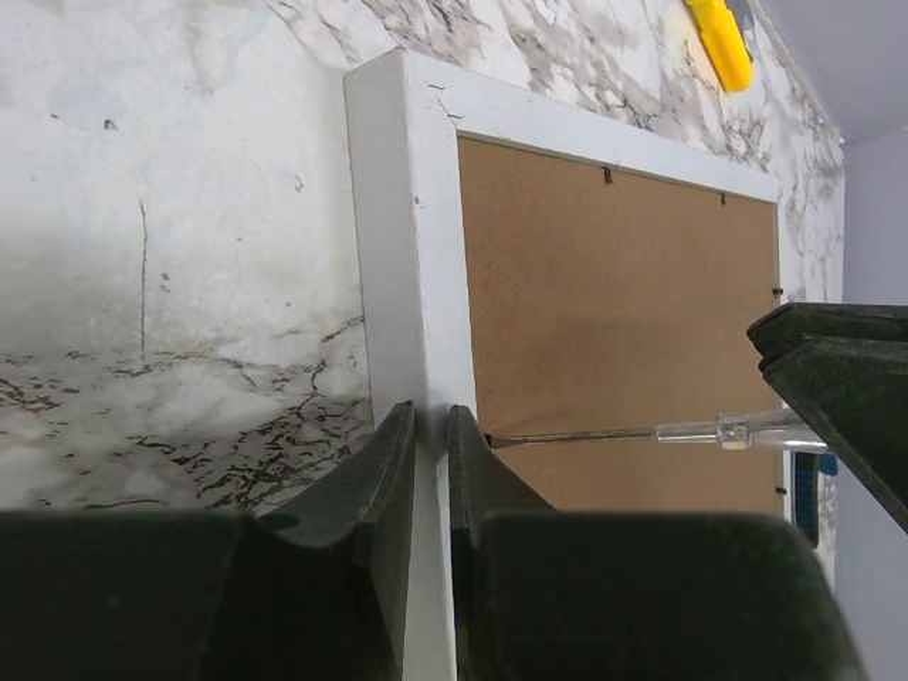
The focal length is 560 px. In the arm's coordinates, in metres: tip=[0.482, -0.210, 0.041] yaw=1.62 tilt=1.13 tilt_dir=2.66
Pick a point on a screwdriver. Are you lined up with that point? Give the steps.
Screwdriver: pixel (781, 429)
Going straight down, the gripper lands at: (432, 417)
Error right in the image ≈ 0.050 m
Error up in the image ≈ -0.001 m
Image right, in the arm's axes = (cos(yaw), sin(yaw)) = (cos(1.62), sin(1.62)) = (-0.049, 0.999)
Image up, in the arm's axes = (-sin(yaw), cos(yaw)) = (-0.999, -0.049)
Move = error right × image right + error up × image up = 0.050 × (-0.049, 0.999) + (-0.001) × (-0.999, -0.049) = (-0.001, 0.050) m
Goal = tip + move = (0.482, -0.210) + (-0.001, 0.050) = (0.481, -0.160) m
Length of the move = √((-0.001)² + 0.050²) = 0.050 m
Lined up (within 0.02 m)? 0.050 ≥ 0.02, so no
